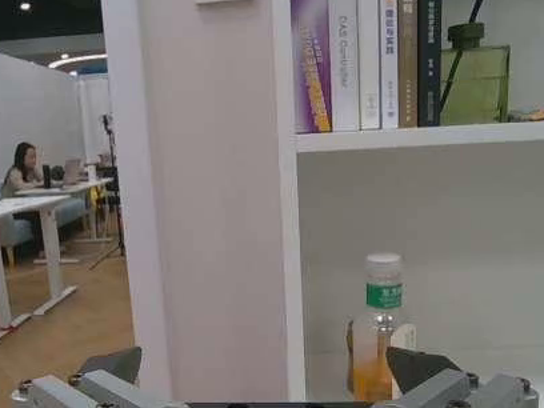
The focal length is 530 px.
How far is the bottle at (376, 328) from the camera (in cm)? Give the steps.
Actual size ≈ 4.8 cm
Opposite edges: (354, 328), (396, 328)
Size in pixels = 396 - 354 = 42 px
Distance = focal length · actual size / size in pixels = 530 · 4.8 / 42 = 60.6 cm
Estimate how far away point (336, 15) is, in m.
0.565
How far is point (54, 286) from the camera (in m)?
3.739
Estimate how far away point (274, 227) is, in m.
0.807
